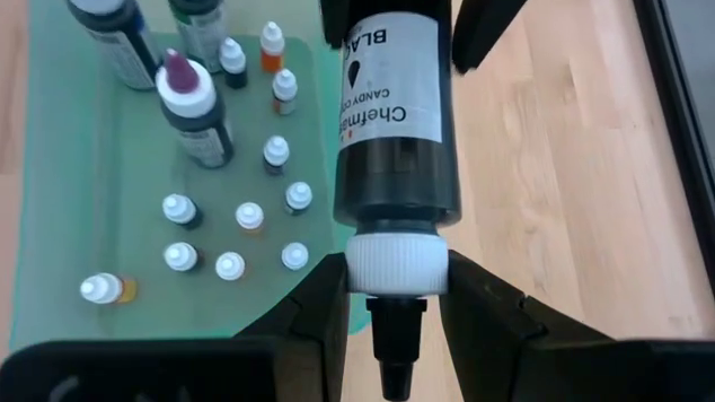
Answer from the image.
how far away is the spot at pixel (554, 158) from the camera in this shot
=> About 350 millimetres.
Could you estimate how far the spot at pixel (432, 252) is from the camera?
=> It's 84 millimetres away.
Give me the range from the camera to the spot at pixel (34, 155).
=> 249 millimetres from the camera.
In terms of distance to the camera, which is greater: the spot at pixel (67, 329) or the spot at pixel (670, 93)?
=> I'd go with the spot at pixel (670, 93).
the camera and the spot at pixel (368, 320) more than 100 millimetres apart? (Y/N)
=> Y
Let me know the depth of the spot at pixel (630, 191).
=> Depth: 361 millimetres.
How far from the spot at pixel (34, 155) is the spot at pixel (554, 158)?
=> Approximately 427 millimetres.
